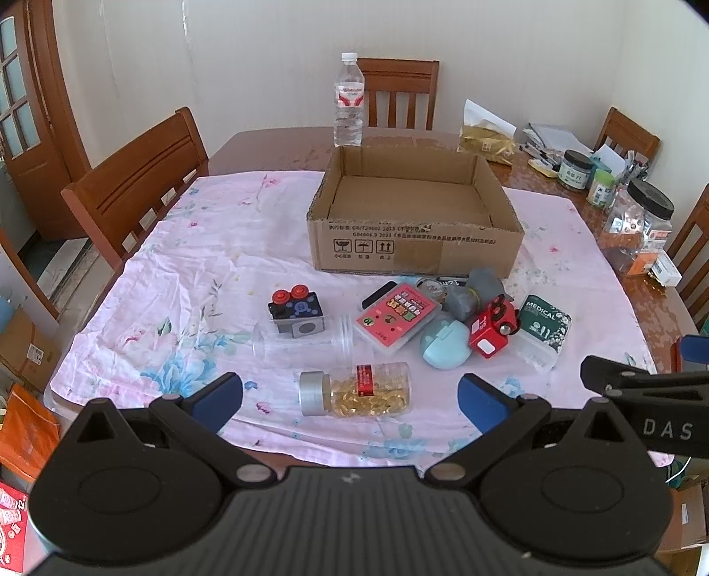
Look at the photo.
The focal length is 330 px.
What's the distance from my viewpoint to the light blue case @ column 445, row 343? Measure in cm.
30.9 cm.
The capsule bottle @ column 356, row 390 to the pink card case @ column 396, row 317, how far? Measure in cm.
10.5 cm.
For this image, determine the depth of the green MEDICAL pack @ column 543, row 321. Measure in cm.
29.7 cm.
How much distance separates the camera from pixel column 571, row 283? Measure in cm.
38.9 cm.
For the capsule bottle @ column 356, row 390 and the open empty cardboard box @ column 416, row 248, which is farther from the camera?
The open empty cardboard box.
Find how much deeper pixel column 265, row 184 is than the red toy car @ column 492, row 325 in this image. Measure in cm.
26.9 cm.
